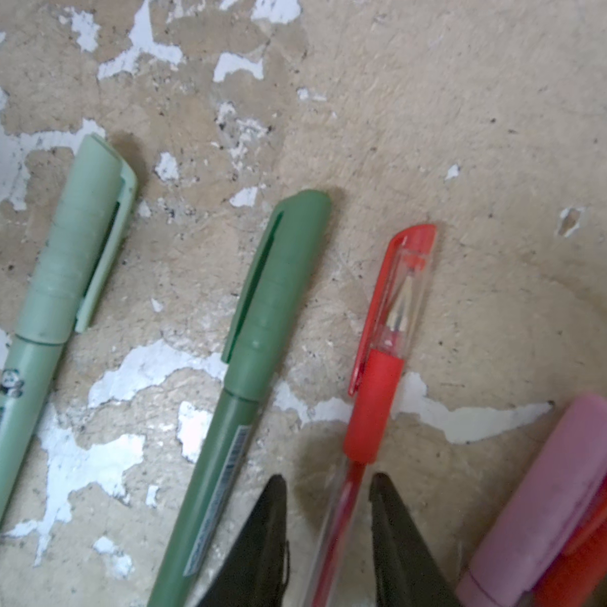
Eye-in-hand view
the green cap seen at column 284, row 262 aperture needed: 0.017 m.
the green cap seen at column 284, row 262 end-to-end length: 0.057 m.
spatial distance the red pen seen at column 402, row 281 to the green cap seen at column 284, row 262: 0.034 m.
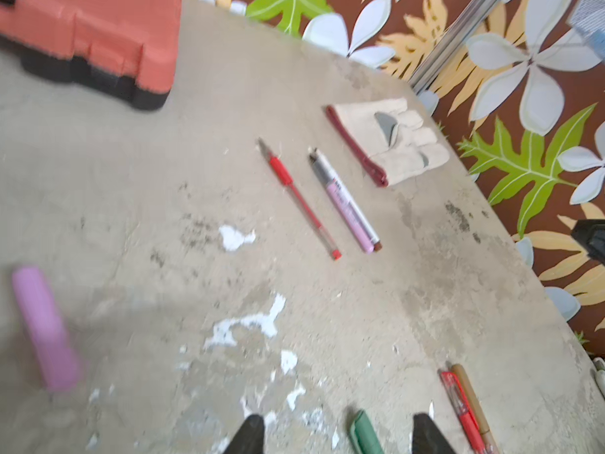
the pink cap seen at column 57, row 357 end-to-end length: 0.060 m.
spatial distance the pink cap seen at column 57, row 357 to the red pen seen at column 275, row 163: 0.222 m.
